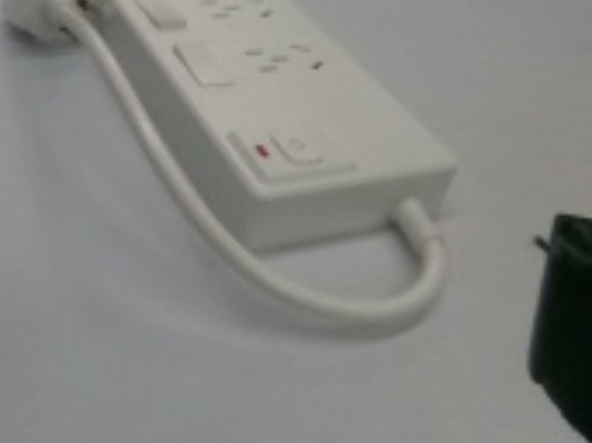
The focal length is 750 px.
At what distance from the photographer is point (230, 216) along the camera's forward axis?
0.26 metres

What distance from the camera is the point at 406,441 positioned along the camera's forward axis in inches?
8.61

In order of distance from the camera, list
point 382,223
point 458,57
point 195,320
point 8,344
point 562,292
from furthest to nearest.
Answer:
point 458,57 → point 382,223 → point 195,320 → point 8,344 → point 562,292

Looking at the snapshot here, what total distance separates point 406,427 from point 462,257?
8.4 centimetres

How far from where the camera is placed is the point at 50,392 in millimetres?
194

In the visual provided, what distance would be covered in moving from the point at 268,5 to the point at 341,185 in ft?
0.42

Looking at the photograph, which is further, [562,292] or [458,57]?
[458,57]

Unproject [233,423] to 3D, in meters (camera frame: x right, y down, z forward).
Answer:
(-0.017, 0.055, 0.205)

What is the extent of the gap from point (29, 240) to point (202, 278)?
0.06 m

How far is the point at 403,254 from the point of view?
0.28 meters

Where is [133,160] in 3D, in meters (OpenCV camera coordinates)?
(-0.061, -0.023, 0.278)

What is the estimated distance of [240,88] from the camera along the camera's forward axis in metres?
0.29

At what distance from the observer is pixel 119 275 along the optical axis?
233 millimetres

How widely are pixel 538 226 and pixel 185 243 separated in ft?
0.47

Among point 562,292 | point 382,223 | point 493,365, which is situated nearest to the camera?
point 562,292

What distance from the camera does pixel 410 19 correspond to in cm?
43.6

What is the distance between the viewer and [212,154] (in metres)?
0.26

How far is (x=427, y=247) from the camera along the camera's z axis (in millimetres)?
269

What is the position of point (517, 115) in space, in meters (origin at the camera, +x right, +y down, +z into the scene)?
(0.099, -0.049, 0.379)

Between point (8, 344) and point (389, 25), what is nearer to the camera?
point (8, 344)

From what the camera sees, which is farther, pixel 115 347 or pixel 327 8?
pixel 327 8

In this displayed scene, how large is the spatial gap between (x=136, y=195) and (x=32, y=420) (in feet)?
0.33

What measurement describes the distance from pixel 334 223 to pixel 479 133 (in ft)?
0.39
